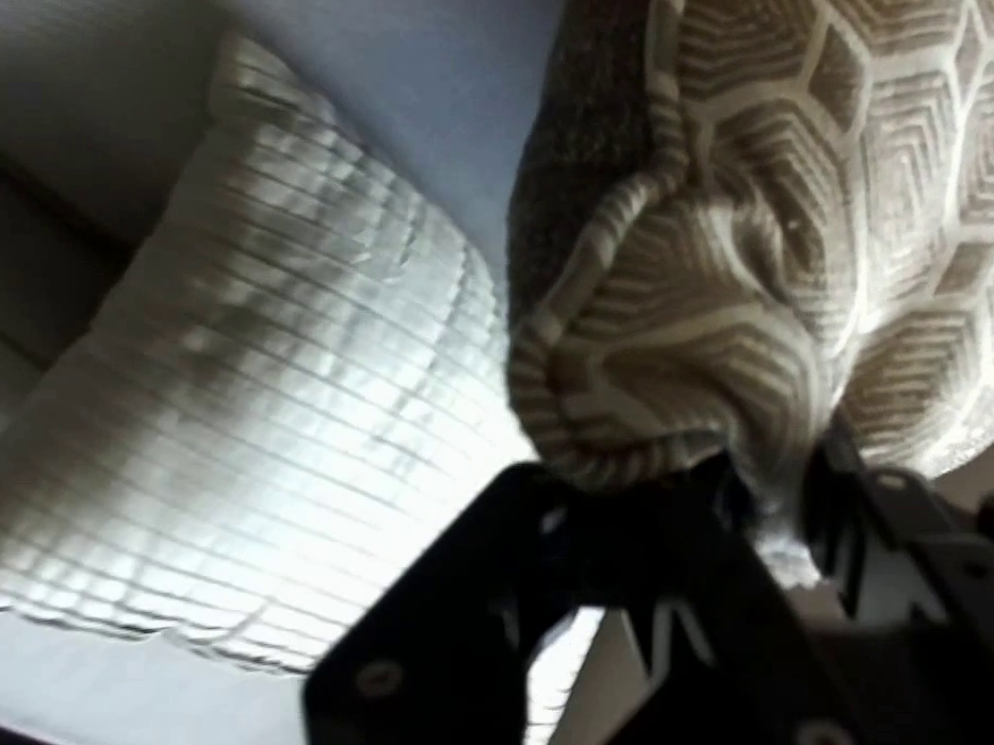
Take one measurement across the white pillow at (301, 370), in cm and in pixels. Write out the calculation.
Real size ≈ 24.1 cm
Edges: (136, 636), (414, 190)
Size in the image = √((414 - 136)² + (636 - 190)²) = 526 px
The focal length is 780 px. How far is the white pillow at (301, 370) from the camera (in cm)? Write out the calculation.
Depth = focal length · real size / size in the image = 780 · 24.1 / 526 = 35.7 cm
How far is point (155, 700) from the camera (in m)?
0.545
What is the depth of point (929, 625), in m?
0.096
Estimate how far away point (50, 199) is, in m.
0.391
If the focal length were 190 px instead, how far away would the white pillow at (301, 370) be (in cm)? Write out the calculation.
Depth = focal length · real size / size in the image = 190 · 24.1 / 526 = 8.7 cm
